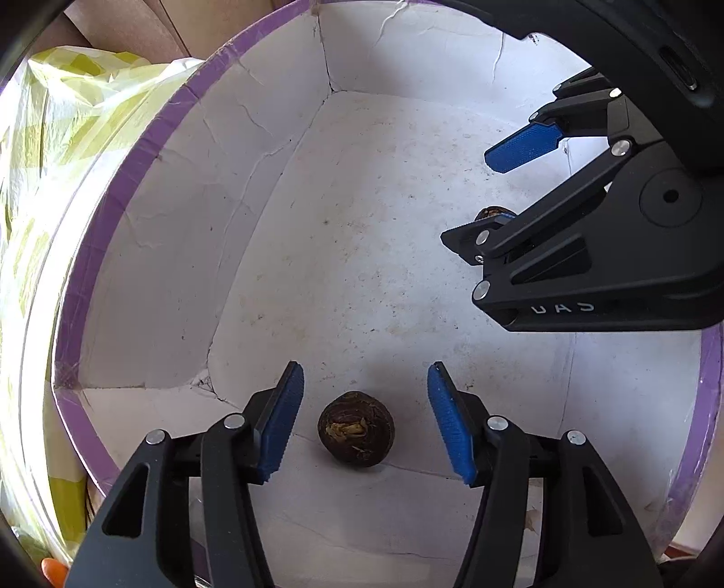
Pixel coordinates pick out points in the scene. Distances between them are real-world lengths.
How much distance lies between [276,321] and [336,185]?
10.5 centimetres

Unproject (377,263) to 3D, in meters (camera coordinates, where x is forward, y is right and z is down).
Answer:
(0.172, 0.008, -0.022)

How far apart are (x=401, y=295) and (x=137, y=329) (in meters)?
0.148

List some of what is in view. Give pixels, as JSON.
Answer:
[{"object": "yellow-green checked plastic bag", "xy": [40, 180]}]

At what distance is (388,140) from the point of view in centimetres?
19.7

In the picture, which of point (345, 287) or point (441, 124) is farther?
point (441, 124)

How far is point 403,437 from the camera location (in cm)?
14.5

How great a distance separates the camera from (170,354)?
0.129 m

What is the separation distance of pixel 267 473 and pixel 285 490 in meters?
0.044

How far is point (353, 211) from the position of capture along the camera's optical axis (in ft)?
0.602

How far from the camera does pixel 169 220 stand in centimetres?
10.9

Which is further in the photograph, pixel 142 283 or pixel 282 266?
pixel 282 266

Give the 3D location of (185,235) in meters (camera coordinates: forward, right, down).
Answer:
(0.123, -0.095, -0.034)

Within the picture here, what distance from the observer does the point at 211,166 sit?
0.411ft

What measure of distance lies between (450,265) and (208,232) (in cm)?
14.8

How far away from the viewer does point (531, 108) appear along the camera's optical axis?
173 millimetres

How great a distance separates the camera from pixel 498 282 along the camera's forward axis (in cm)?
7.6

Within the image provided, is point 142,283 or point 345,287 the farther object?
point 345,287
